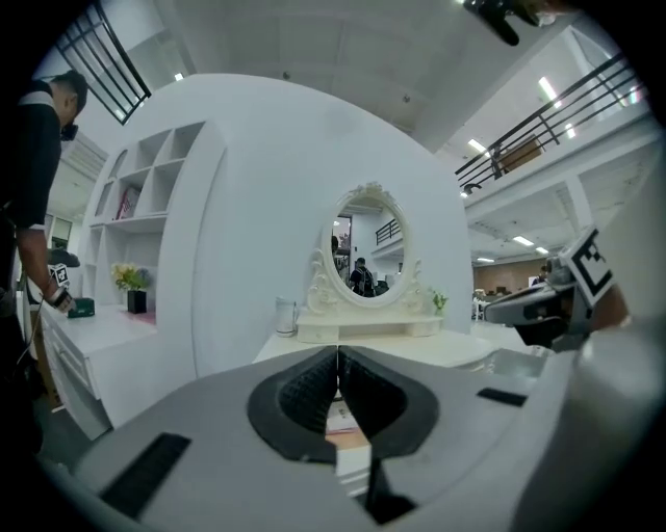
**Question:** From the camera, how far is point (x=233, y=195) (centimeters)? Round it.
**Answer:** 77

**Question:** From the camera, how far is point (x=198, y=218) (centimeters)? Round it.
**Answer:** 69

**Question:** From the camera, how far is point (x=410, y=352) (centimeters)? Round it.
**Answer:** 52

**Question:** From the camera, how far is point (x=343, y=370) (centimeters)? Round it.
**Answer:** 9

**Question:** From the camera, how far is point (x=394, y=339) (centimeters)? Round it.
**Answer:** 67

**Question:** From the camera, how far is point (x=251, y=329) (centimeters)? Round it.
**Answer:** 72

